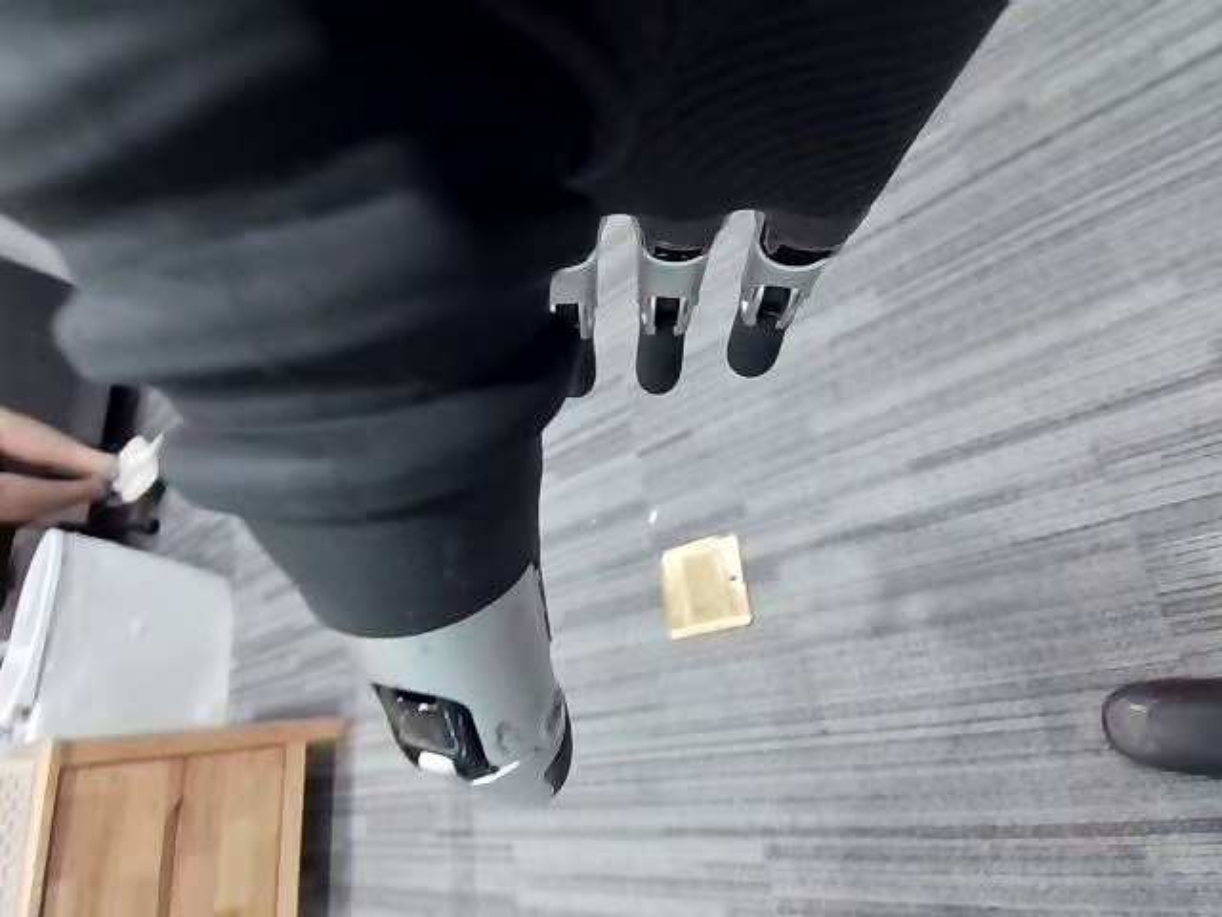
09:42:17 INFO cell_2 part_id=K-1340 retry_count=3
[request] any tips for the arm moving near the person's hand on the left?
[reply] Move slowly and keep well clear of the fingers, stopping if the hand comes closer.
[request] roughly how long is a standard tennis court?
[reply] A tennis court is about 23.8 metres (78 feet) long.
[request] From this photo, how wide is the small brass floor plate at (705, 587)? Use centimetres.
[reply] 11.3 centimeters
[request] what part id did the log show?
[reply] K-1340.
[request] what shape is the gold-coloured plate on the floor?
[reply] It's roughly square with a flat top.
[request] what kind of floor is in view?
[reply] Grey streaky carpet.
